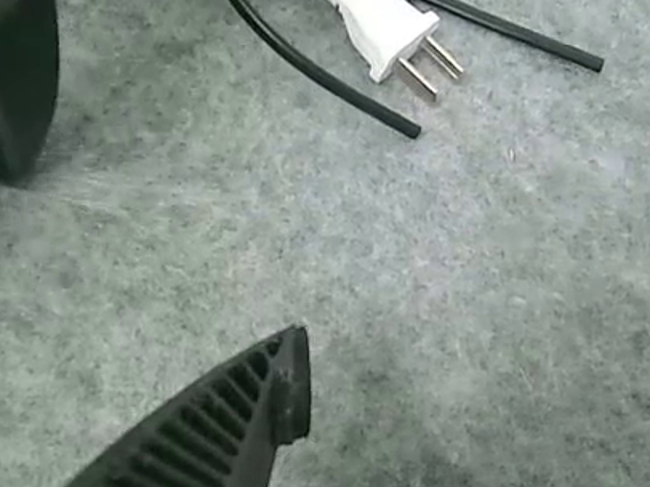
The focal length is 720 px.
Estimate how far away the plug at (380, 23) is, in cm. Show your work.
Physical size ≈ 2.0 cm
Opposite edges: (352, 43), (410, 3)
Apparent size = √((410 - 352)² + (43 - 3)²) = 70 px
Distance = focal length · physical size / apparent size = 720 · 2.0 / 70 = 20.6 cm
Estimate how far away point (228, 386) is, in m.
0.106
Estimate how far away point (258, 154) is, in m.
0.188
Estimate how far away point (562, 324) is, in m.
0.184
